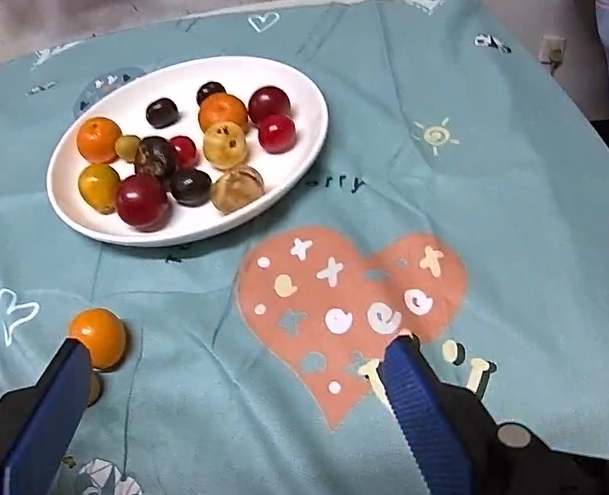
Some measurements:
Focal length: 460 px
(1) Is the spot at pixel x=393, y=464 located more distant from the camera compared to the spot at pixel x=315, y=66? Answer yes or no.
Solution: no
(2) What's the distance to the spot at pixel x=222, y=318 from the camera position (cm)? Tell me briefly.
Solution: That's 29.3 centimeters.
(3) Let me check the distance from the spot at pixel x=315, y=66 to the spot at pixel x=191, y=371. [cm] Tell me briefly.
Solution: Close to 33.6 centimeters.
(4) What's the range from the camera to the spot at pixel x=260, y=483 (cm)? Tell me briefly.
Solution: The depth is 22.5 centimeters.
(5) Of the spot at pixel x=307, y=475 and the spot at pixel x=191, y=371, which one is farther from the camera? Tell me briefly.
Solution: My answer is the spot at pixel x=191, y=371.
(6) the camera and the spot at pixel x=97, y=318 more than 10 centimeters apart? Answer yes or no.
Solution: yes
